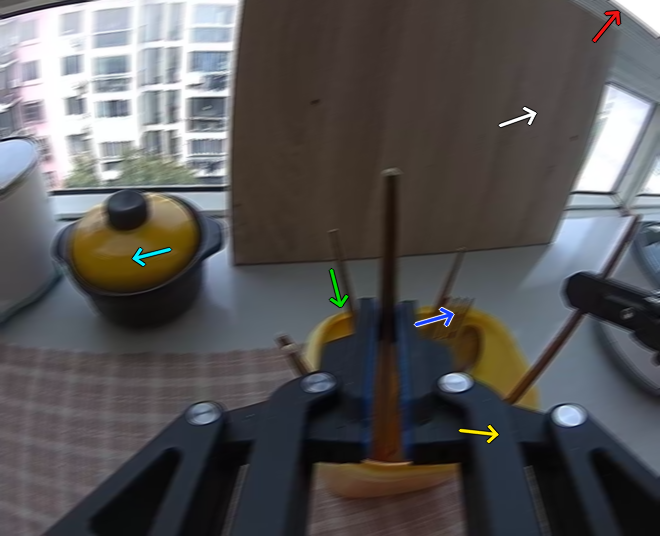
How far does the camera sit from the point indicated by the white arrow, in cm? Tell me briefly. Somewhere near 42.1 cm.
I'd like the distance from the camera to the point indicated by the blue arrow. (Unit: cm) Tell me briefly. Roughly 25.6 cm.
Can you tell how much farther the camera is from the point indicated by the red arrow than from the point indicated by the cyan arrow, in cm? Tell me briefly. 8.2 cm, approximately.
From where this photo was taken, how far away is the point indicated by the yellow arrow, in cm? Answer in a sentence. It's about 6.2 cm away.
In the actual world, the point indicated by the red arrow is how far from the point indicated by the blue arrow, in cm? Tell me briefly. Somewhere around 68.0 cm.
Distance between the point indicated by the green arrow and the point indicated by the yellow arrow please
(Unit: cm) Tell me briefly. 37.4 cm
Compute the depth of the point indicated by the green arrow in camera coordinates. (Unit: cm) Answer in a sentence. The camera is 43.6 cm from the point indicated by the green arrow.
